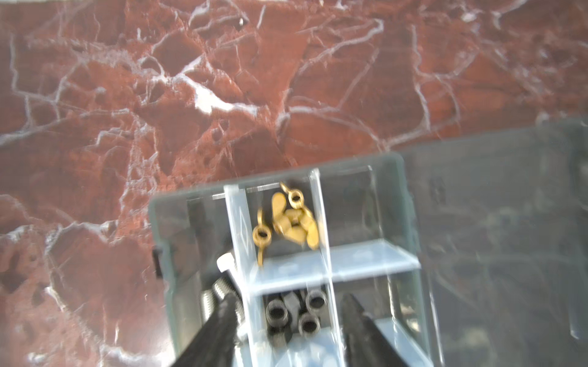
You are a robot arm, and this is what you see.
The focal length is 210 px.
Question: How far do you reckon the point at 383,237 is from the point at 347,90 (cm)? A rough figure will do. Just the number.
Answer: 14

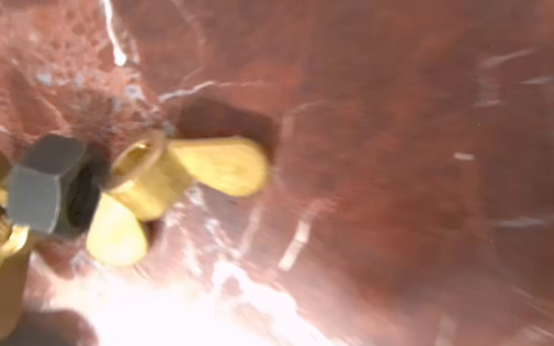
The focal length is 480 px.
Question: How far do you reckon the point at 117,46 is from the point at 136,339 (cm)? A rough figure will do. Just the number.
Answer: 7

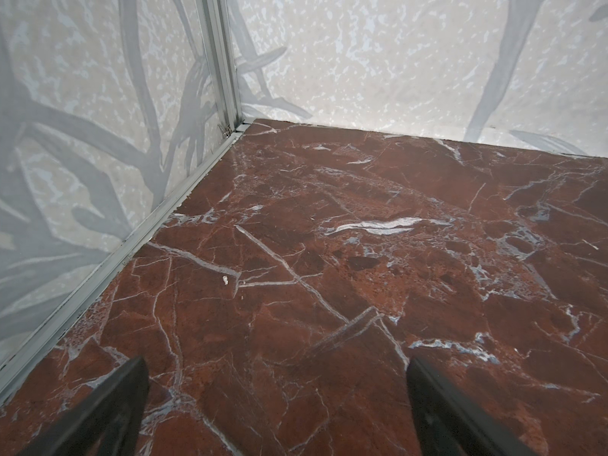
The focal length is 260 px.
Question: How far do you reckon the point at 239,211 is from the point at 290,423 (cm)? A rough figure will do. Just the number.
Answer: 19

